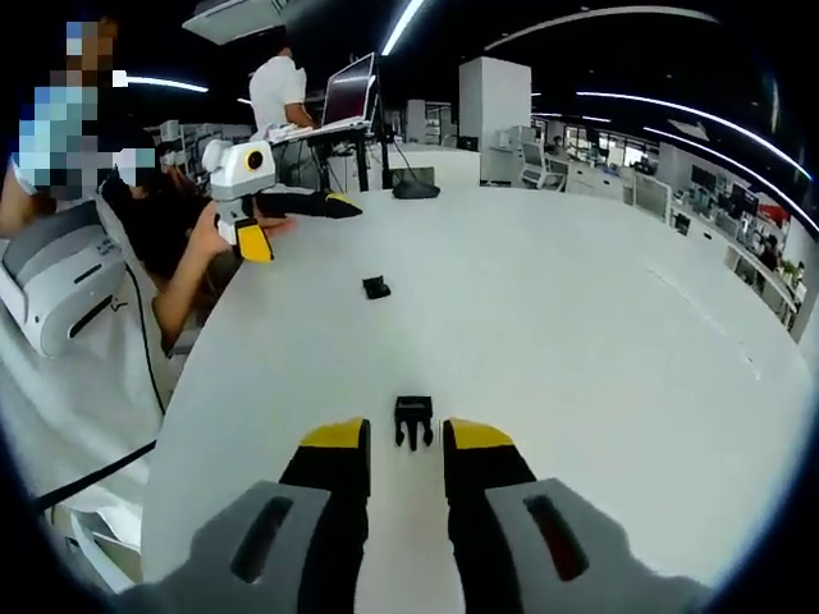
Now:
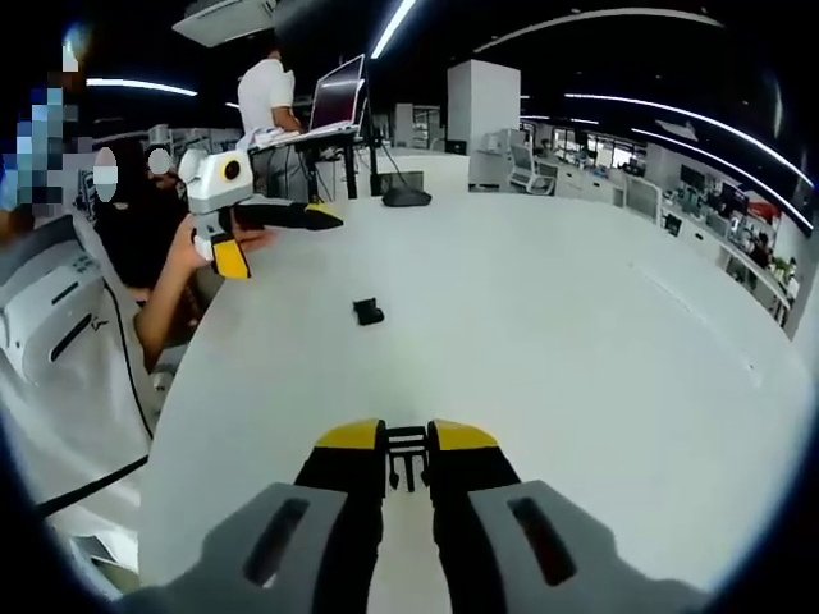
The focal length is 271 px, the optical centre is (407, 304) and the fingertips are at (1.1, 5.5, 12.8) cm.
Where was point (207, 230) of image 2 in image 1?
[231, 216]
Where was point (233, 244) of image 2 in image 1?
[257, 229]
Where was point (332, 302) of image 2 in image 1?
[346, 281]
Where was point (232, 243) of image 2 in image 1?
[255, 228]
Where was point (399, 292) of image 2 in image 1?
[408, 273]
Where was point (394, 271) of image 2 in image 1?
[405, 258]
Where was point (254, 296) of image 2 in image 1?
[272, 279]
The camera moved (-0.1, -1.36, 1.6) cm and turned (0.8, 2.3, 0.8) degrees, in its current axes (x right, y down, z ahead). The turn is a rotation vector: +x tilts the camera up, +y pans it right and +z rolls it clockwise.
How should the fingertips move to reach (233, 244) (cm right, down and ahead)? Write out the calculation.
Same point in image 1: (257, 229)
Lens distortion: too large to triangulate
Estimated depth ≈ 20.6 cm
Right of the camera ≈ -15.9 cm
Down from the camera ≈ -5.5 cm
From the fingertips = (right, down, depth) - fingertips = (-15.9, -5.5, 20.6) - (1.1, 5.5, 12.8) = (-17.0, -11.0, 7.8) cm
Is that point where the fingertips would close? no
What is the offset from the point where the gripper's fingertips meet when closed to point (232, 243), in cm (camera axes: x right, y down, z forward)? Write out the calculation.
Same point in image 1: (255, 228)
Lens distortion: too large to triangulate
Estimated depth ≈ 20.7 cm
Right of the camera ≈ -16.1 cm
Down from the camera ≈ -5.6 cm
From the fingertips = (right, down, depth) - fingertips = (-16.1, -5.6, 20.7) - (1.1, 5.5, 12.8) = (-17.2, -11.1, 7.9) cm
Is that point where the fingertips would close? no
